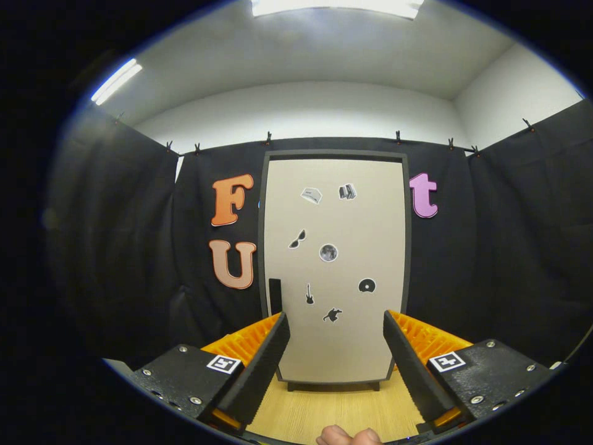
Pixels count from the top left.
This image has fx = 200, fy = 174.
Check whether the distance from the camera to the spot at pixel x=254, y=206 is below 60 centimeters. no
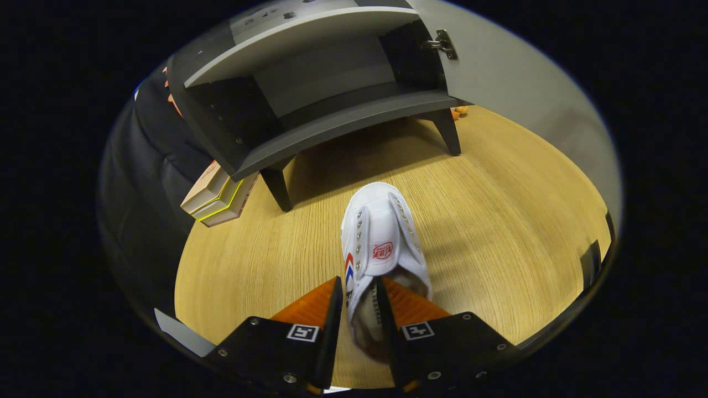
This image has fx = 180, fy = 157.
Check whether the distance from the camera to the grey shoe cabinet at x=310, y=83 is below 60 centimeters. yes
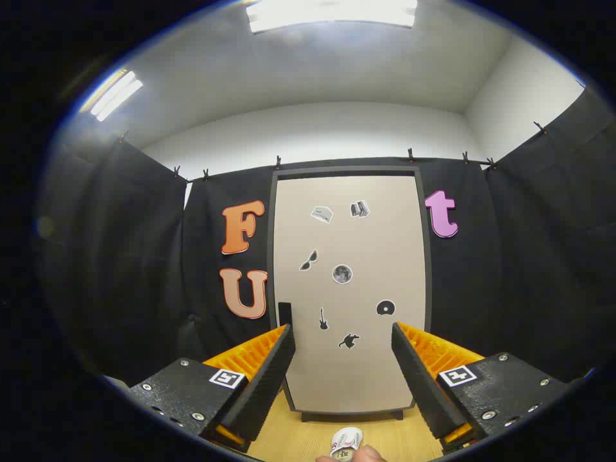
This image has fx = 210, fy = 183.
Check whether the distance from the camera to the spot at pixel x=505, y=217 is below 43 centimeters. no
